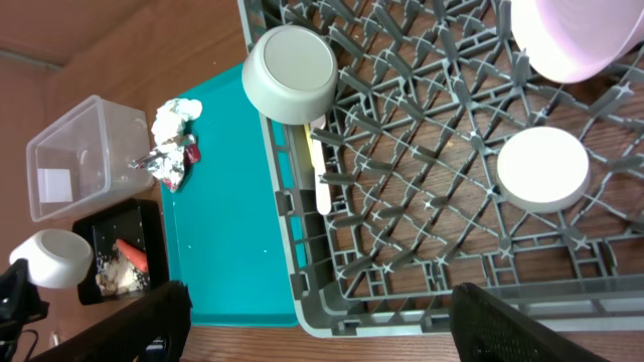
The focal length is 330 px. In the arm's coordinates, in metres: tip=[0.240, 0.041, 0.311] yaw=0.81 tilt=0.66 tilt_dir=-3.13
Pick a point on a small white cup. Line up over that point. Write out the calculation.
Small white cup: at (289, 75)
Spot straight below the gripper: (451, 216)
Gap right in the image ≈ -0.155 m
Gap up in the image ≈ 0.155 m
Image right, in the arm's axes = (cos(yaw), sin(yaw)) = (cos(0.81), sin(0.81)) = (0.689, 0.724)
Image up, in the arm's axes = (-sin(yaw), cos(yaw)) = (-0.724, 0.689)
Move = gap right · image right + gap up · image up = -0.155 · (0.689, 0.724) + 0.155 · (-0.724, 0.689) = (-0.219, -0.005) m
Target = tip + move = (0.240, 0.041) + (-0.219, -0.005) = (0.021, 0.036) m
Distance to move = √((-0.219)² + (-0.005)²) = 0.219 m
Lined up to begin with (within 0.02 m)? 0.219 ≥ 0.02, so no
